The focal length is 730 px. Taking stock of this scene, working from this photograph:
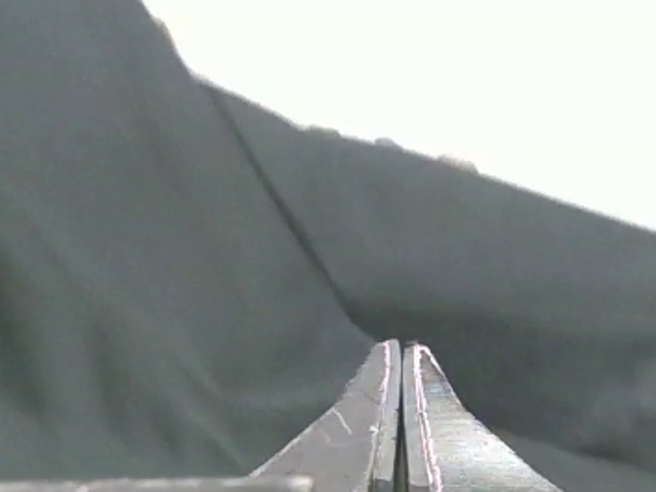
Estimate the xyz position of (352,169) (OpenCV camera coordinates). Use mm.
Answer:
(7, -22, 211)

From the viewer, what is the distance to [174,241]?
21.8cm

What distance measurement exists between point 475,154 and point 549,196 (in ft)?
0.081

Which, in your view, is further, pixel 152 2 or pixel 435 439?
pixel 152 2

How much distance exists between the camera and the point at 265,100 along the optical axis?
213mm

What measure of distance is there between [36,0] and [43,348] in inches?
3.92

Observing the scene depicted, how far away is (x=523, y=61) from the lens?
201 millimetres

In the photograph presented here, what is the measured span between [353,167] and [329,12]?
43 mm

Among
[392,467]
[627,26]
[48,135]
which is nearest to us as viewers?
[392,467]

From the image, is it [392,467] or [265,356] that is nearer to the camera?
[392,467]

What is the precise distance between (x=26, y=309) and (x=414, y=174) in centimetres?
12.1

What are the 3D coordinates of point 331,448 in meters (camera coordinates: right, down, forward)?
(0.001, 0.025, 0.091)

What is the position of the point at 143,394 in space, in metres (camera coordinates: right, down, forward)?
(-0.055, 0.045, 0.223)

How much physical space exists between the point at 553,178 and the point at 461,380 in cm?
6.6

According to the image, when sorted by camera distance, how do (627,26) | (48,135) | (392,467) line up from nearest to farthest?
(392,467)
(627,26)
(48,135)

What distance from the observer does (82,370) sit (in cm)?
22.5

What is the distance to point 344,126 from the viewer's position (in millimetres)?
211

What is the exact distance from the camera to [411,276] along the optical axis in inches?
8.27

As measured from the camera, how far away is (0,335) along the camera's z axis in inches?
8.92

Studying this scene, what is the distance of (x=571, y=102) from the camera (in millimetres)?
200

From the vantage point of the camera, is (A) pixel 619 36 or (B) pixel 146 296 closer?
(A) pixel 619 36

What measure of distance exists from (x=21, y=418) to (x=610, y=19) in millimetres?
209

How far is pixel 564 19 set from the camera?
0.197 meters
